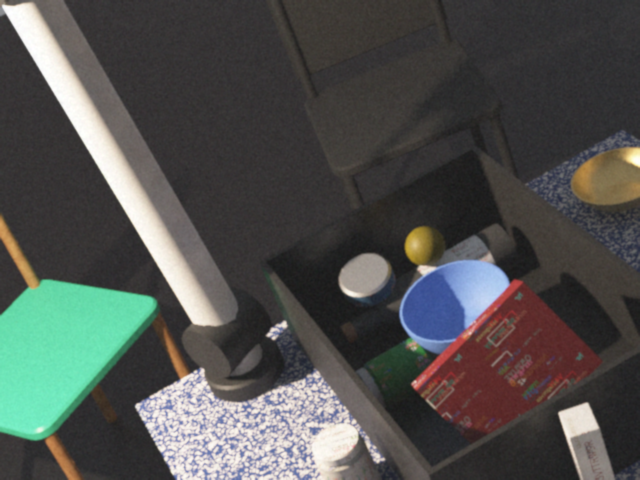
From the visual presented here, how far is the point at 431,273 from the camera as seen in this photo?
2.12 m

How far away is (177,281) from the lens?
2.13 meters

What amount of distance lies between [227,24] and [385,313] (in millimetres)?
3314

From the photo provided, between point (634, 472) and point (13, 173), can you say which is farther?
point (13, 173)

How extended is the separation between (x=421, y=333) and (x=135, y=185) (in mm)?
477

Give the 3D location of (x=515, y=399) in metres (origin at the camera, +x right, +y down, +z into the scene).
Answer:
(0.262, 0.214, 1.877)

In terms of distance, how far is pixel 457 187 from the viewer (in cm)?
228.6

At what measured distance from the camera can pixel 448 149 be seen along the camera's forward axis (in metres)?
4.13

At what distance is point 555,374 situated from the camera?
1.88 m

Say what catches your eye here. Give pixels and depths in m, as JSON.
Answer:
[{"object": "can", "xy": [367, 280], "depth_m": 2.184}, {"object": "jar", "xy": [344, 454], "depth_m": 1.908}]

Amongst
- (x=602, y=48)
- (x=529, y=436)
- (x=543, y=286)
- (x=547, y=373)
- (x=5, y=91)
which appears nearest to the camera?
(x=529, y=436)

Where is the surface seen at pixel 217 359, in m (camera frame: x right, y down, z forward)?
(-0.159, 0.186, 2.179)

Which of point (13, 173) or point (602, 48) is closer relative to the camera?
point (602, 48)

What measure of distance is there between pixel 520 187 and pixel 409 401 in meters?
0.37

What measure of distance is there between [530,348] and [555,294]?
1.032ft

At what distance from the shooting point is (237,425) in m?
2.18

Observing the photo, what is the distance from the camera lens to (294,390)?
220.2 centimetres

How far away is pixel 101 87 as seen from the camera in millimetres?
1983
